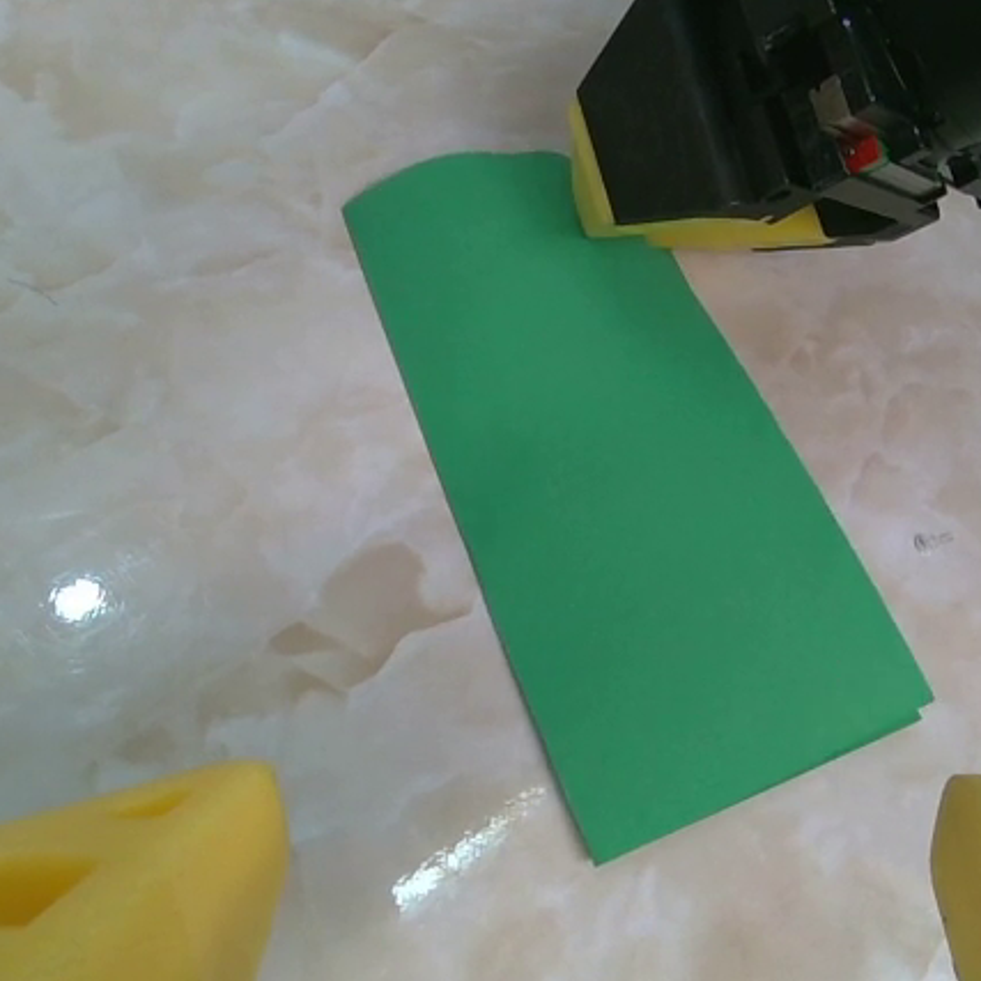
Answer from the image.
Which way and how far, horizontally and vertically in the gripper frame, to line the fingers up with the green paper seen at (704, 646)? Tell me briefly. Move the gripper 2.4 centimeters right and 6.8 centimeters down.
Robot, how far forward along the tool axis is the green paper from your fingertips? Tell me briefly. 12.1 centimeters from the fingertips.
